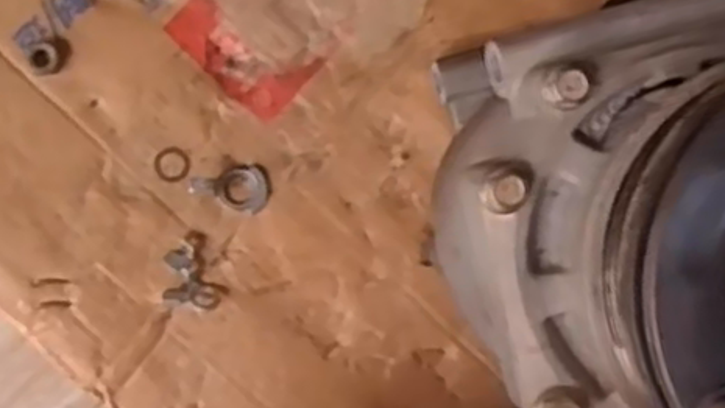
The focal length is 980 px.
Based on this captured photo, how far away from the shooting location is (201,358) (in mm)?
382

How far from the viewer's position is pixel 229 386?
1.256ft

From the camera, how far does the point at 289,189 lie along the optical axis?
0.39m

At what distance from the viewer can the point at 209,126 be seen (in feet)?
1.25

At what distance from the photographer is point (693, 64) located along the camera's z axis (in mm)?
287

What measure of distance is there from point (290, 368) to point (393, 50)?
0.13 metres

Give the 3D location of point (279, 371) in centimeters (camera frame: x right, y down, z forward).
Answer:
(-3.3, 6.6, 38.5)

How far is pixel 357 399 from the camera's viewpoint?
393mm

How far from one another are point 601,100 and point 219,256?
0.542 feet

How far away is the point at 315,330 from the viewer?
392mm

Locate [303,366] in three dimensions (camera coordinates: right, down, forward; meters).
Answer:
(-0.024, 0.064, 0.389)

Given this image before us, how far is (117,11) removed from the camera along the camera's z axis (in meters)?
0.37

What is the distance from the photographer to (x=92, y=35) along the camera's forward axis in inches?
14.61

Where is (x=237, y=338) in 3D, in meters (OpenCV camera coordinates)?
(-0.050, 0.053, 0.384)

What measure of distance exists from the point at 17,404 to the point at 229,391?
0.09 metres
